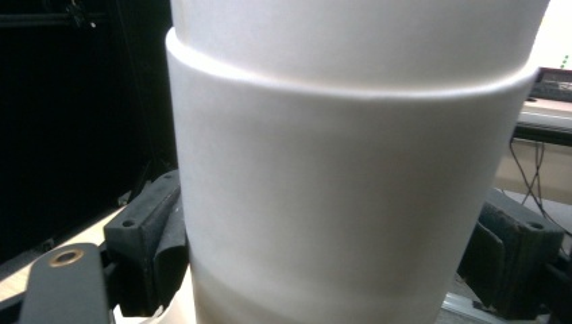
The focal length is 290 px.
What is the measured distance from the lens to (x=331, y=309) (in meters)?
0.058

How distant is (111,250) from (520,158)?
1634 millimetres

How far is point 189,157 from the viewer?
56mm

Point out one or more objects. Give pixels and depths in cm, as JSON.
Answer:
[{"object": "cup", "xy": [351, 168], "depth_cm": 4.5}]

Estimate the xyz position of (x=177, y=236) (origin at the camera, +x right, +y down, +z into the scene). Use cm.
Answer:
(-2.6, 1.8, 7.2)

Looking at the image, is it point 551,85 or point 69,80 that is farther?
point 551,85

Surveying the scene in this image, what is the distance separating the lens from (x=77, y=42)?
3.624 ft

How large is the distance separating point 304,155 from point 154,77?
141.8 cm

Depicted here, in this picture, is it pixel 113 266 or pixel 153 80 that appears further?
pixel 153 80

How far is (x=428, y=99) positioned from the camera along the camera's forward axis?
4.0cm

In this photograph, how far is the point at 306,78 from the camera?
0.041 meters

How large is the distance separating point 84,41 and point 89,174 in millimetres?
548

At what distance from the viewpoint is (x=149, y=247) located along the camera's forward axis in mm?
66

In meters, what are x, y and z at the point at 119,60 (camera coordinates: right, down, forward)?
(-0.685, -0.420, 1.202)

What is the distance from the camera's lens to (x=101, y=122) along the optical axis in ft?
4.127

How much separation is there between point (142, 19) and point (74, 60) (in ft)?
0.980

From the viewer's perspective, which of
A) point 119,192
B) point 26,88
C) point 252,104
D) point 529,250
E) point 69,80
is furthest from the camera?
point 119,192

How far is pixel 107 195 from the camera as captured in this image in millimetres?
1369
